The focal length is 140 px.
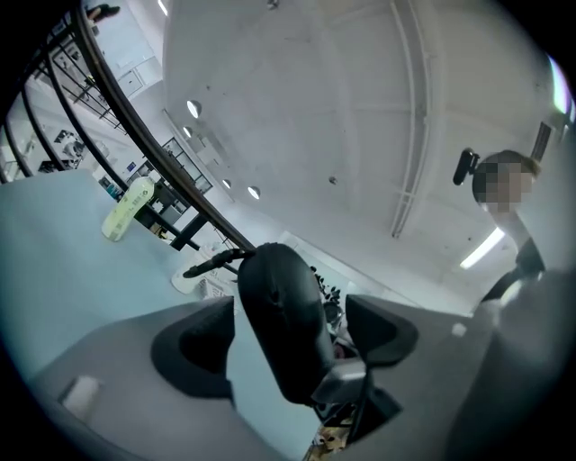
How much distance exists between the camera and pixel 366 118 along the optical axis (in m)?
1.799

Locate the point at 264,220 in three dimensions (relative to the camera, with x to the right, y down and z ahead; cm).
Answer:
(-113.2, -42.4, 537.7)

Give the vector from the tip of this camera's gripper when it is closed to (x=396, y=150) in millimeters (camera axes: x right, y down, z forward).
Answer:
(1875, -1501, 1775)

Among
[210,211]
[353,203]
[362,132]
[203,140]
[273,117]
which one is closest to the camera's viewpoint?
[210,211]

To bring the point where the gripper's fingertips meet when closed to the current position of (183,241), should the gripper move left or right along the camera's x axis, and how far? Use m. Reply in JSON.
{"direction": "left", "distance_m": 0.606}

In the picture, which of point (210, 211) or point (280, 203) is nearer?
point (210, 211)

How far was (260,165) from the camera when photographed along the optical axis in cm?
467.6

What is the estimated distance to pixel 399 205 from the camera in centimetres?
251.3

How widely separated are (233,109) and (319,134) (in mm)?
2841

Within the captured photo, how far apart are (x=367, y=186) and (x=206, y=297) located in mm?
3588

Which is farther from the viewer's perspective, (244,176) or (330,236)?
(244,176)

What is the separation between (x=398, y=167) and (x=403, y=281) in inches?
105.51

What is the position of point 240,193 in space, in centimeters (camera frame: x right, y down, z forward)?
(-259.7, -189.6, 646.3)

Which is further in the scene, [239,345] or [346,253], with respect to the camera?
[346,253]

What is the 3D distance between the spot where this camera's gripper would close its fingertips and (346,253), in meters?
3.897

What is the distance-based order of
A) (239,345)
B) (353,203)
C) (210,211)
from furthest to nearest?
(353,203)
(210,211)
(239,345)

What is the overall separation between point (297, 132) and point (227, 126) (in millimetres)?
2842

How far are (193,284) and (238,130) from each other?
5.119 m

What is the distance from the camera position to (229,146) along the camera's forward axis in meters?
4.652

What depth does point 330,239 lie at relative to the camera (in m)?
4.021

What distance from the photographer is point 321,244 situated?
4.057 meters

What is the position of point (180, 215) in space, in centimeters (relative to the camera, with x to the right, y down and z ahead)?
(-535.3, -72.0, 540.3)

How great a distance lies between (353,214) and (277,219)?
2.689 meters

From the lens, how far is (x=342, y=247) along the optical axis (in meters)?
3.776

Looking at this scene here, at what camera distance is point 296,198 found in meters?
5.031

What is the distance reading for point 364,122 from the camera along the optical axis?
6.181 ft

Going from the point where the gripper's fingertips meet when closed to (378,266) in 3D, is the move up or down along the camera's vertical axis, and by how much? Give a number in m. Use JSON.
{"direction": "down", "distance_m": 0.877}
